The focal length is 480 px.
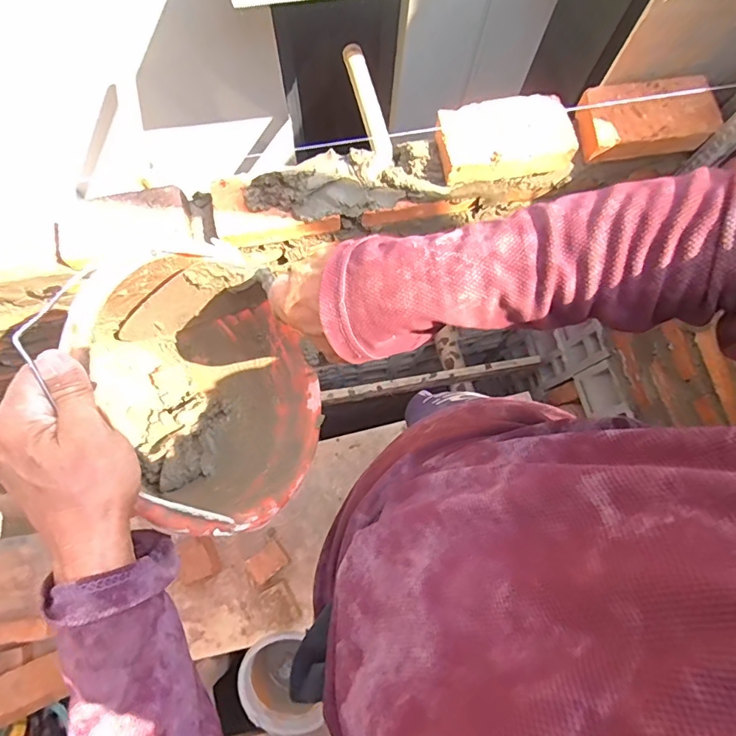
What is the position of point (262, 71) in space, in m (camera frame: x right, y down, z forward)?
(-0.405, -1.140, 1.845)

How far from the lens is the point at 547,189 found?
769mm

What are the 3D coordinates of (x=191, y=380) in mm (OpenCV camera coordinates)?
(-201, 14, 546)

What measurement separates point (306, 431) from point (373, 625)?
23.1 centimetres

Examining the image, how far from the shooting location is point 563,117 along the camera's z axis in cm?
68.5

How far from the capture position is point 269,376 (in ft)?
1.696

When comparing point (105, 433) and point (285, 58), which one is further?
point (285, 58)

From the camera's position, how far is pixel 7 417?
0.874 feet

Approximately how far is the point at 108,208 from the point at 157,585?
64.2 centimetres

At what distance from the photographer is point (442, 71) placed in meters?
1.818

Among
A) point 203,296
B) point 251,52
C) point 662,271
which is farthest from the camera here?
point 251,52

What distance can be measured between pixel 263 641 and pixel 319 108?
6.784ft

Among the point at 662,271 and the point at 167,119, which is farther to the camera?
the point at 167,119

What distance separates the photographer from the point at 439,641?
0.237 meters

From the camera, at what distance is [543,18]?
168.1 cm

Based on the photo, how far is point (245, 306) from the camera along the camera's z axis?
483 mm

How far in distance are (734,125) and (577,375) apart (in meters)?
0.709

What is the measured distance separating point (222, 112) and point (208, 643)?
73.46 inches

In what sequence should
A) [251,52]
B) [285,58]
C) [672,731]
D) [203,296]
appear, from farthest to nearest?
1. [285,58]
2. [251,52]
3. [203,296]
4. [672,731]

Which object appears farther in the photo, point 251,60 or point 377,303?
point 251,60

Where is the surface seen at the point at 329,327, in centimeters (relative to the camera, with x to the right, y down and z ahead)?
(-2.6, -2.7, 31.7)

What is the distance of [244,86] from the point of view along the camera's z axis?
1874mm

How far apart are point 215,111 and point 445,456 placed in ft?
6.549
